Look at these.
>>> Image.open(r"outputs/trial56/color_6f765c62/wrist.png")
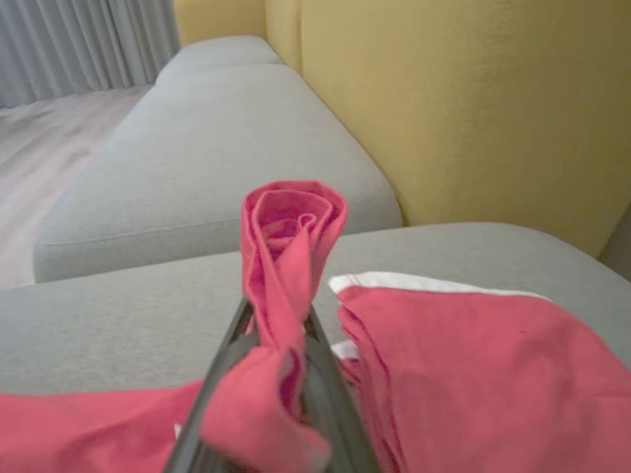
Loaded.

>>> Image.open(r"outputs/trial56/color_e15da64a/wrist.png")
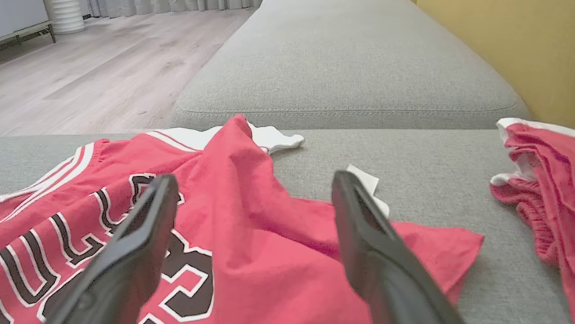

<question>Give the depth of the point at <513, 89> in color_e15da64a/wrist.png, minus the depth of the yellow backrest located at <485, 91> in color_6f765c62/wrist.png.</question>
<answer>20.8 centimeters</answer>
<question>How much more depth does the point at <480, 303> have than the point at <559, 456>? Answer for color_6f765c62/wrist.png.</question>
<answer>7.1 centimeters</answer>
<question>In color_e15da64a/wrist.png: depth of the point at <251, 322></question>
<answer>17.9 centimeters</answer>
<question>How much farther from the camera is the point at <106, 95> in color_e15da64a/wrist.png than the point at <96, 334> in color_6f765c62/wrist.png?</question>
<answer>140.3 centimeters</answer>
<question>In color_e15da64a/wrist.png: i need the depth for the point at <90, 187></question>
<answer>29.4 centimeters</answer>
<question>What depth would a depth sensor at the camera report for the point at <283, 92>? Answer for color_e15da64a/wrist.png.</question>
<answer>59.3 centimeters</answer>
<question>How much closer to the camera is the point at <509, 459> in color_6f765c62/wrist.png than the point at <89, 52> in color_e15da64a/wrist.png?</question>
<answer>225.4 centimeters</answer>
